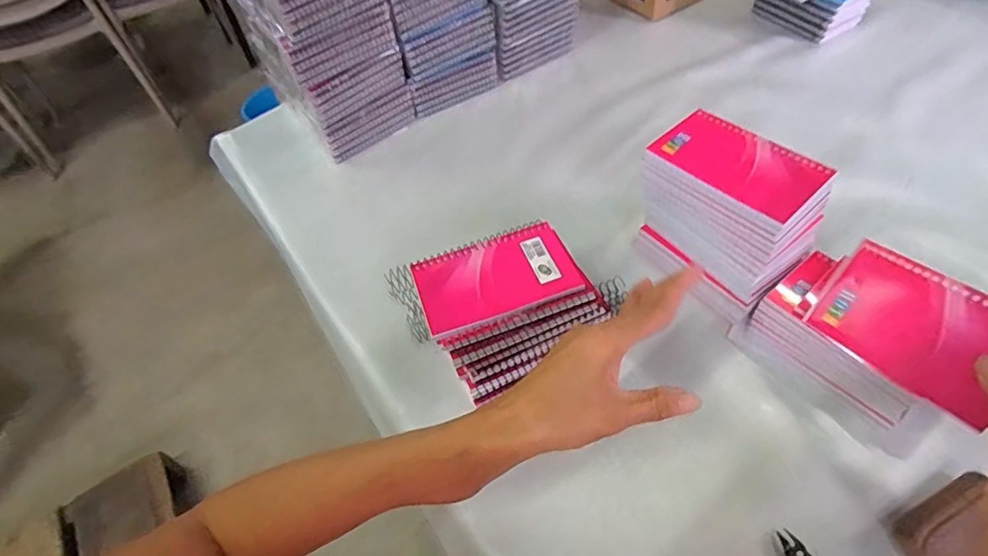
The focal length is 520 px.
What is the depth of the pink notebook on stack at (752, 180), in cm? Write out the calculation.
Opposite edges: (659, 137), (812, 206)
True size ≈ 14.1 cm
Size in the image = sqrt((812 - 659)^2 + (206 - 137)^2) = 168 px
Depth = focal length * true size / size in the image = 520 * 14.1 / 168 = 43.6 cm
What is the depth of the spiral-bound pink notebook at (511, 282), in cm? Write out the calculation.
Opposite edges: (421, 305), (568, 252)
True size ≈ 13.4 cm
Size in the image = sqrt((568 - 421)^2 + (305 - 252)^2) = 156 px
Depth = focal length * true size / size in the image = 520 * 13.4 / 156 = 44.7 cm
